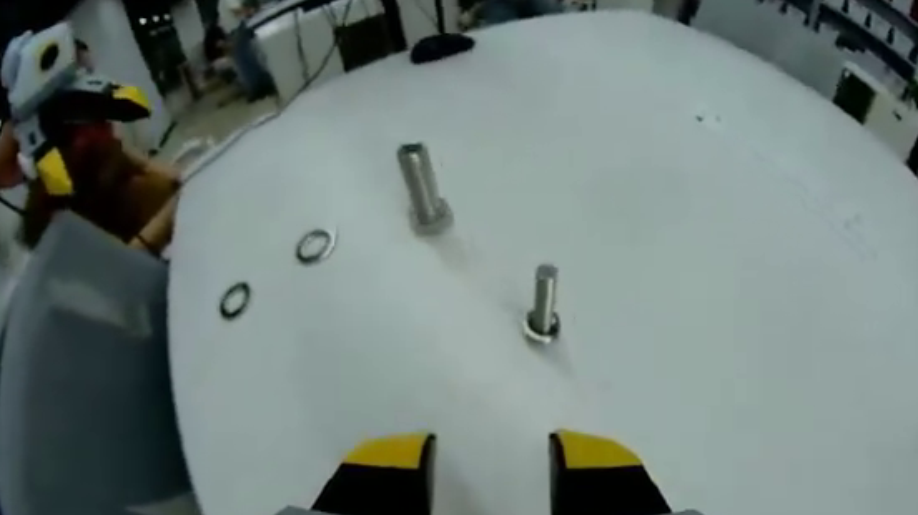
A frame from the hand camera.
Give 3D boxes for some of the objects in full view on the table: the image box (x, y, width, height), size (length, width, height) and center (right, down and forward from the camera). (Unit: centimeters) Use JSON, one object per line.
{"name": "silver metal bolt", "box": [524, 264, 35, 80], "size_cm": [1.6, 1.0, 5.7], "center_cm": [4.1, 2.6, 16.7]}

